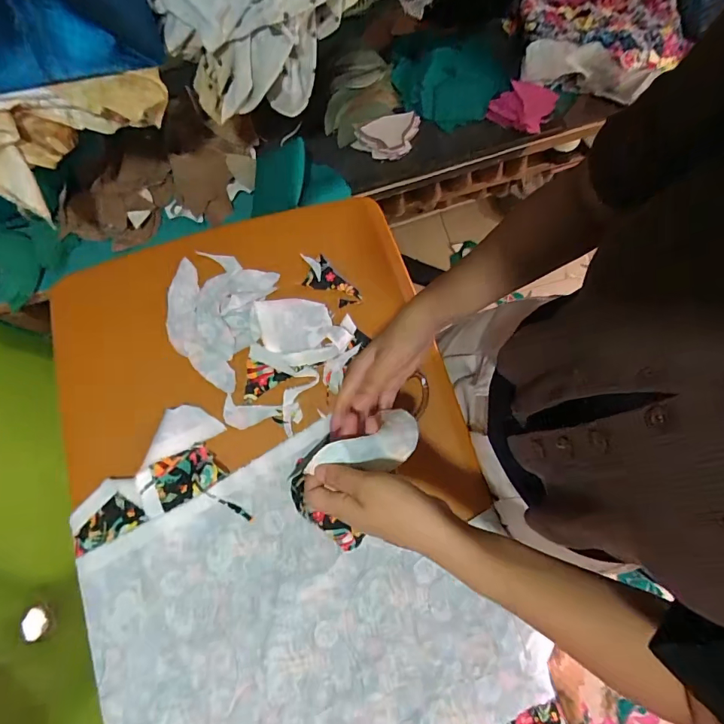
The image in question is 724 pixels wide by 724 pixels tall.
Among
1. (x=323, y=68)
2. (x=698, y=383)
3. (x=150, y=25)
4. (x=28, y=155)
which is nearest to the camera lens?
(x=698, y=383)

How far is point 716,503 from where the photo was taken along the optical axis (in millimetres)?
193

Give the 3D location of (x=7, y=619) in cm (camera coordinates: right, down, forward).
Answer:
(-58.6, 42.7, 72.3)

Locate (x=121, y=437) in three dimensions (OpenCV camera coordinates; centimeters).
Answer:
(-48.3, 15.2, 87.8)

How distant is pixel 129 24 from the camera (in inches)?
16.81

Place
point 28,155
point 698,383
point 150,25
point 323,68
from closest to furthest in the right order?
point 698,383 < point 150,25 < point 28,155 < point 323,68

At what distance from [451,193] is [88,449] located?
0.92 metres

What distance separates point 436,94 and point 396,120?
0.09 m

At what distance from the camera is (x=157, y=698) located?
18.84 inches

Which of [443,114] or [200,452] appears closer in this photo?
[200,452]

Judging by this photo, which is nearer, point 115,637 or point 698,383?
point 698,383

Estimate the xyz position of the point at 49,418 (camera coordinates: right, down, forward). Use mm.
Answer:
(-649, 118, 907)

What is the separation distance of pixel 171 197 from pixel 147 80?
270mm

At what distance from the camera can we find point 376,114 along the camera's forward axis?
0.72 metres

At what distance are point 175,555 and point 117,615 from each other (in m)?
0.09

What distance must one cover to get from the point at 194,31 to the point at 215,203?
29.5cm

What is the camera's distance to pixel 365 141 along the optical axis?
70.9cm

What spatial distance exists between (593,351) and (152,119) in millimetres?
509

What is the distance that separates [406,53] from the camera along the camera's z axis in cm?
73.5

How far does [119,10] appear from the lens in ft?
1.36

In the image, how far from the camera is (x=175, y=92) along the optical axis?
682 millimetres

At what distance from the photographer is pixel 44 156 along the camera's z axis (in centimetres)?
49.9

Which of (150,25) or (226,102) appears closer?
(150,25)
